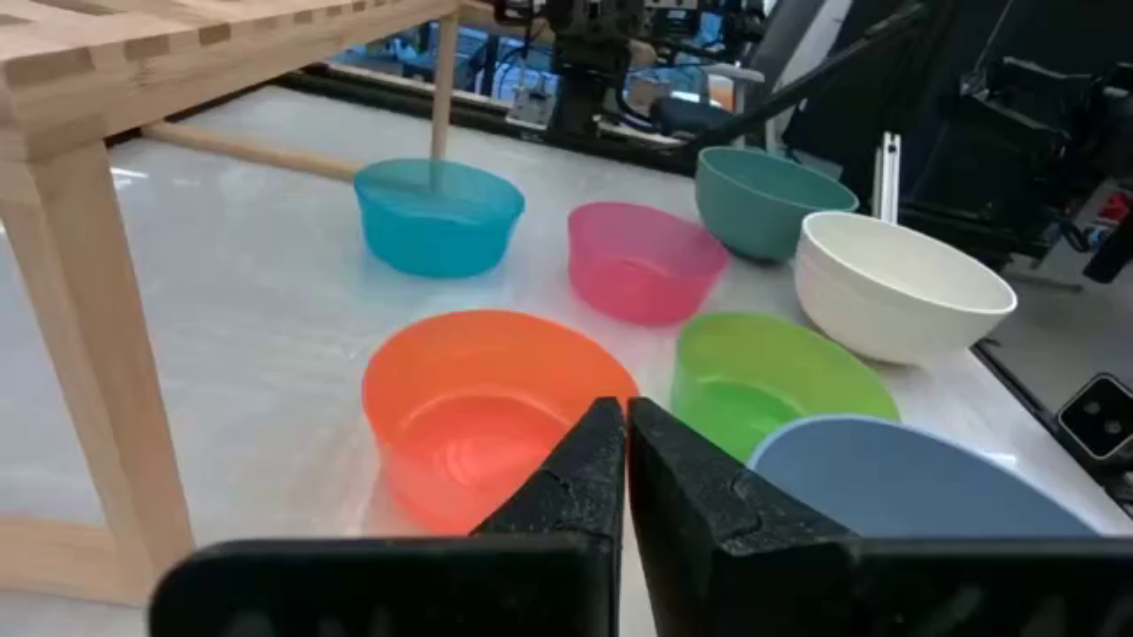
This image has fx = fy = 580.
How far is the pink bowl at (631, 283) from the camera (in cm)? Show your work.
Real span ≈ 10.2 cm
Edge pixels: (571, 238), (708, 291)
Span in pixels = sqrt((708 - 571)^2 + (291 - 238)^2) = 147 px
Distance = focal length * real span / span in pixels = 580 * 10.2 / 147 = 40.2 cm
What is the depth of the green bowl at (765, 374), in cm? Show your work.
Real span ≈ 10.8 cm
Edge pixels: (672, 401), (848, 354)
Span in pixels = sqrt((848 - 672)^2 + (401 - 354)^2) = 182 px
Distance = focal length * real span / span in pixels = 580 * 10.8 / 182 = 34.4 cm
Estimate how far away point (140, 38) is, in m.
0.12
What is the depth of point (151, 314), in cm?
30.0
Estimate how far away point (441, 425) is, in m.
0.28
